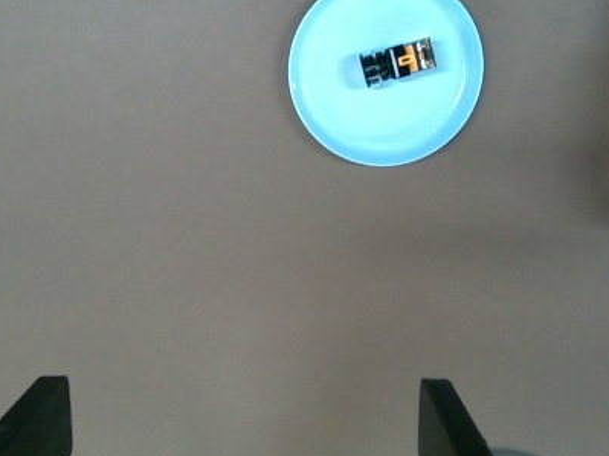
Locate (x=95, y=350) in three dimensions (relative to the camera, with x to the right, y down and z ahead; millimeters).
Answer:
(-238, 138, 673)

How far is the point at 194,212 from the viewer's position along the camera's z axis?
0.625 meters

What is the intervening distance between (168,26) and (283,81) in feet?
0.416

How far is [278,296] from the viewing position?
2.124ft

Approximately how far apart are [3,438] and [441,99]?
0.525 meters

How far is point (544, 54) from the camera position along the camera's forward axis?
569 millimetres

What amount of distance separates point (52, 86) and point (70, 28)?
0.206 feet

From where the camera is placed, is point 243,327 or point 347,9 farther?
point 243,327

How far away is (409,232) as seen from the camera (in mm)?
623

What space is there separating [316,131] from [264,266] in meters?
0.156

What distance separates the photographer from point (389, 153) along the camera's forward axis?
0.588 metres

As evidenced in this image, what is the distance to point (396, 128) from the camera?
1.924 feet

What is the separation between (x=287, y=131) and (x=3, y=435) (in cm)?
50.0

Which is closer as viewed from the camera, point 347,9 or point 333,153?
point 347,9

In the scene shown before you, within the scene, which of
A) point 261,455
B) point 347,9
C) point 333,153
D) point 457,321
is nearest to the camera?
point 347,9

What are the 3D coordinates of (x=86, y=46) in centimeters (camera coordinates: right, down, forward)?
(-22.2, -18.5, 58.1)

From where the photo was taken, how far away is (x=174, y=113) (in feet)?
1.959

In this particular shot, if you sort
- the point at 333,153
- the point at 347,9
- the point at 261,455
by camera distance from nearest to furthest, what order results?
the point at 347,9, the point at 333,153, the point at 261,455

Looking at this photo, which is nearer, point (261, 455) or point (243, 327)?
point (243, 327)

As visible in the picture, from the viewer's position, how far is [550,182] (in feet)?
1.978

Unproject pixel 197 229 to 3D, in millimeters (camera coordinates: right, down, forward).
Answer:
(-114, 1, 630)

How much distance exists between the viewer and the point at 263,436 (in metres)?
0.695

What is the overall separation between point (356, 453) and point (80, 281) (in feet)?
1.210
